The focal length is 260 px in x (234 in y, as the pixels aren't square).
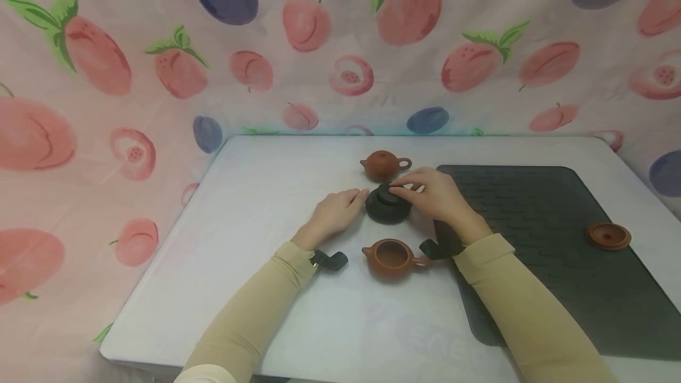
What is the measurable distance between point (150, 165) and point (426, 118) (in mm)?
609

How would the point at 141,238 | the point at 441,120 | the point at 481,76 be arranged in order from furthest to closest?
the point at 441,120, the point at 481,76, the point at 141,238

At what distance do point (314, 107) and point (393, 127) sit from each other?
0.709ft

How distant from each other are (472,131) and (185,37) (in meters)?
0.689

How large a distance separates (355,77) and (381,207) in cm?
31.9

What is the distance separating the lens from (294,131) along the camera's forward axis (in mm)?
718

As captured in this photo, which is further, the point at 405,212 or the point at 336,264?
the point at 405,212

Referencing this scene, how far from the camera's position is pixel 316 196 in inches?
22.49

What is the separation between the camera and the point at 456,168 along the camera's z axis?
0.597 metres

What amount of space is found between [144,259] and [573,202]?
84.0cm

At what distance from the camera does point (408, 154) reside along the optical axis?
25.02 inches

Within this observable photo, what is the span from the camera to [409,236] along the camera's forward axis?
0.494 m

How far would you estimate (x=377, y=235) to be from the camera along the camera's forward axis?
507 mm

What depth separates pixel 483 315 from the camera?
0.381 meters

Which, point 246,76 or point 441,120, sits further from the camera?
point 441,120

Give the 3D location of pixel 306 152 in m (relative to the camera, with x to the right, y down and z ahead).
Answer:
(-0.088, -0.120, 0.687)

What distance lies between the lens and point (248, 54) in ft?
1.731

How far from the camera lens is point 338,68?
1.769 ft

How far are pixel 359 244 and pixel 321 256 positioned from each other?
0.094m

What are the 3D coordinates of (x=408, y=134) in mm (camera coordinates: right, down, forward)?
(191, -177, 701)

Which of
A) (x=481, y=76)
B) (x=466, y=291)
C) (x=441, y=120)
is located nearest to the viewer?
(x=466, y=291)

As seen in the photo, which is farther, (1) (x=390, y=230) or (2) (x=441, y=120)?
(2) (x=441, y=120)

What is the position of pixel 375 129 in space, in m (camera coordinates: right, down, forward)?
(0.100, -0.189, 0.695)
